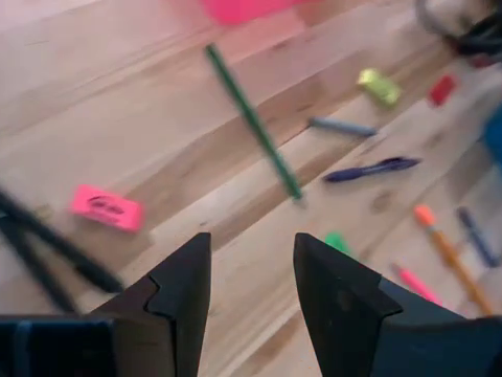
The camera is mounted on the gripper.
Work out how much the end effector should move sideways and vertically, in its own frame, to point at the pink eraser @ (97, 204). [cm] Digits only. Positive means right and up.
-10.5, -3.8
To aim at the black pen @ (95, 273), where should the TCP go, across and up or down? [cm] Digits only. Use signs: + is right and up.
-10.4, -8.1
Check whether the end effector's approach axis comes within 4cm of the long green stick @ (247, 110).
Yes
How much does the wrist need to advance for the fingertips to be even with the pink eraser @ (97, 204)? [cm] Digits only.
13.2
